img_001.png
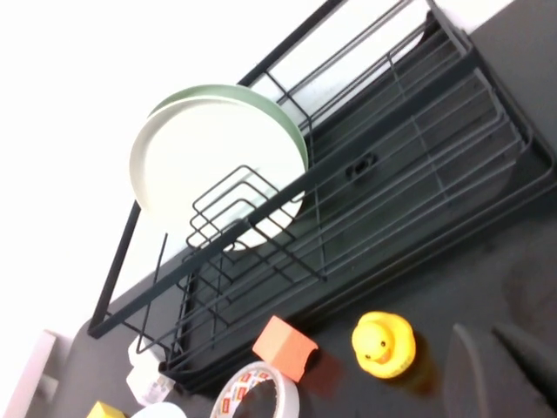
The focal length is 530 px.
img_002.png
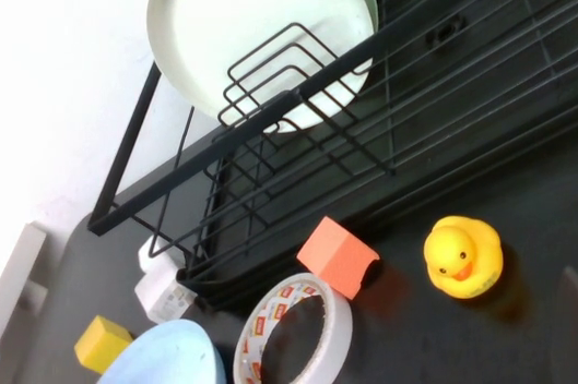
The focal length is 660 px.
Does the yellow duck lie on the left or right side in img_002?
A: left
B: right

B

